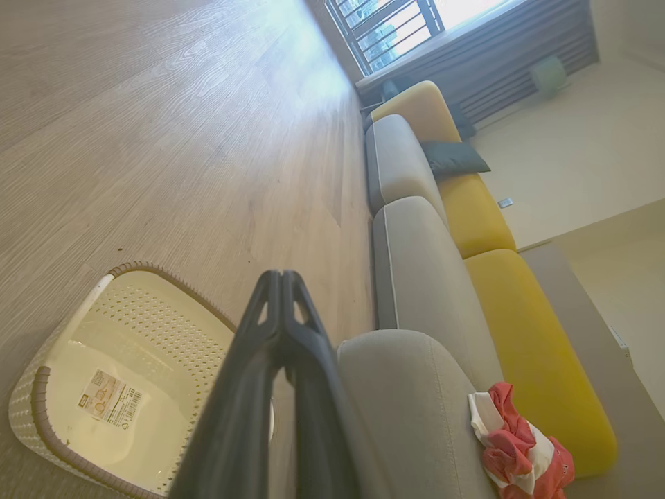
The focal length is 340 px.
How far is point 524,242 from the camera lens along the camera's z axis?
2.47m

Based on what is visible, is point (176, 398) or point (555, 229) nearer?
point (176, 398)

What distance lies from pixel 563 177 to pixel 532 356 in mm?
1799

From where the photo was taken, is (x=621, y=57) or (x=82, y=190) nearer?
(x=82, y=190)

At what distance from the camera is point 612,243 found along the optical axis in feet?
8.09

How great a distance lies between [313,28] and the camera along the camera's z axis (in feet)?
9.46

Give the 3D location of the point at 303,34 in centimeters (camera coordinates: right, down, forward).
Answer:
(-22.4, -162.0, 245.3)

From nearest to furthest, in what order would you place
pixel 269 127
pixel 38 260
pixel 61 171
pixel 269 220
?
pixel 38 260 < pixel 61 171 < pixel 269 220 < pixel 269 127

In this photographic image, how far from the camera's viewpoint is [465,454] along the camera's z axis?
0.61m

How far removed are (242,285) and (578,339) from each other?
170.6 centimetres

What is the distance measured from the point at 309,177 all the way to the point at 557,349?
1295mm

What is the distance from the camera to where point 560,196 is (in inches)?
103.33

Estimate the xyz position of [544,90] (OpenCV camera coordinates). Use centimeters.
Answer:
(212.3, -161.2, 357.4)

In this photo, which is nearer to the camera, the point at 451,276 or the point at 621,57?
the point at 451,276

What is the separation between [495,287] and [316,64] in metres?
1.91

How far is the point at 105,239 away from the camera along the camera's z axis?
52.4 centimetres

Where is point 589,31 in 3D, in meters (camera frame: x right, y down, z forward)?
(2.505, -2.130, 3.419)

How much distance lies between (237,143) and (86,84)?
469mm

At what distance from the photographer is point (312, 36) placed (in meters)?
2.69

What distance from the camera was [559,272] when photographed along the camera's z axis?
205.5 cm

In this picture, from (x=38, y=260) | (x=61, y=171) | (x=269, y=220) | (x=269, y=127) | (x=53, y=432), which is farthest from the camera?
(x=269, y=127)

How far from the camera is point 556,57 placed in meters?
3.52

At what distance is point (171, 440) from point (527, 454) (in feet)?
1.88
